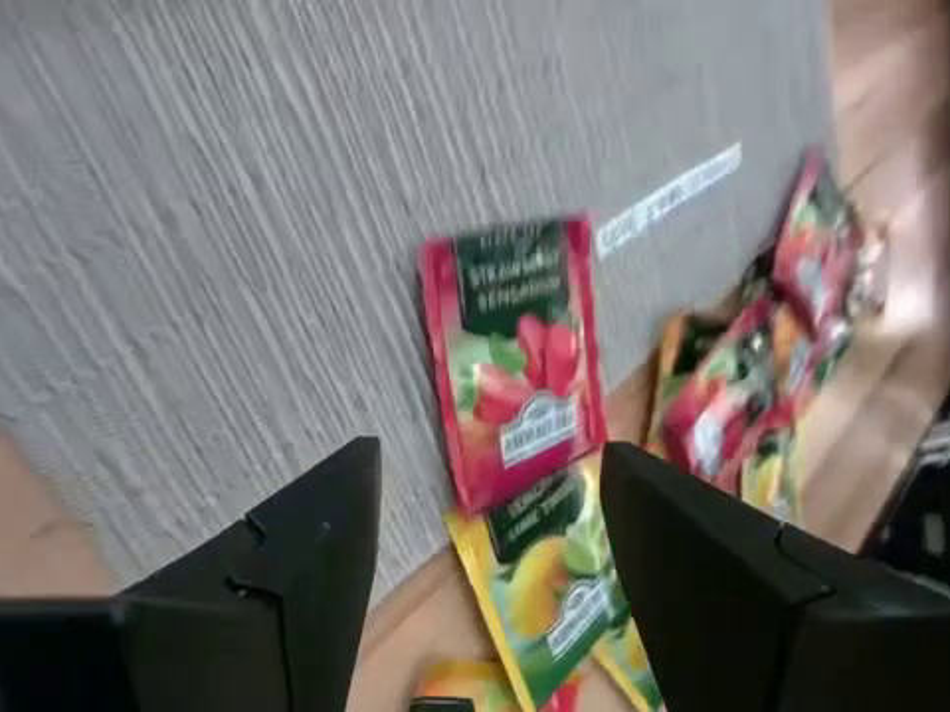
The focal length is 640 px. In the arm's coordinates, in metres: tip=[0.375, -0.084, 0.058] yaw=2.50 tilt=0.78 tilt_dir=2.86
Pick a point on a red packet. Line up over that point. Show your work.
Red packet: pixel (519, 356)
Spot straight below the gripper: (326, 425)
Error right in the image ≈ 0.062 m
Error up in the image ≈ 0.012 m
Image right, in the arm's axes = (cos(yaw), sin(yaw)) = (cos(2.50), sin(2.50)) = (-0.801, 0.598)
Image up, in the arm's axes = (-sin(yaw), cos(yaw)) = (-0.598, -0.801)
Move = error right × image right + error up × image up = 0.062 × (-0.801, 0.598) + 0.012 × (-0.598, -0.801) = (-0.057, 0.027) m
Target = tip + move = (0.375, -0.084) + (-0.057, 0.027) = (0.318, -0.057) m
Length of the move = √((-0.057)² + 0.027²) = 0.063 m
Lined up before the move (within 0.02 m)? 0.063 ≥ 0.02, so no
